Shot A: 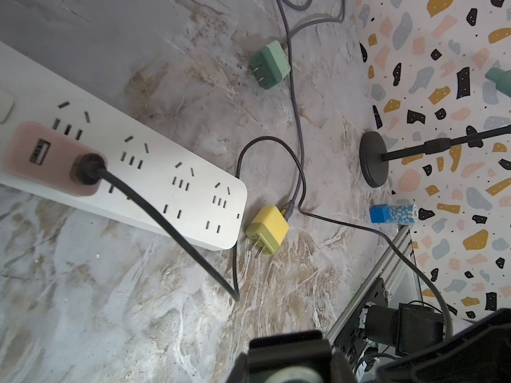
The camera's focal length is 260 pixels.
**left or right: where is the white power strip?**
Left

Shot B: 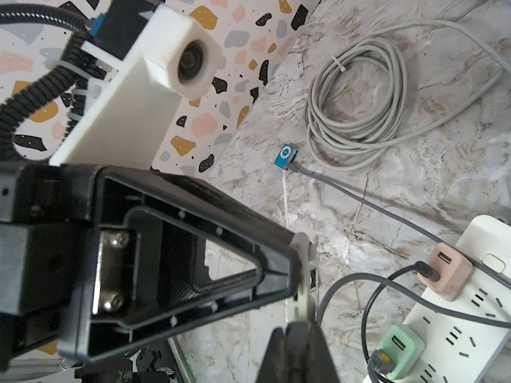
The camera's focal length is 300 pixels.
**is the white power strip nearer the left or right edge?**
Right

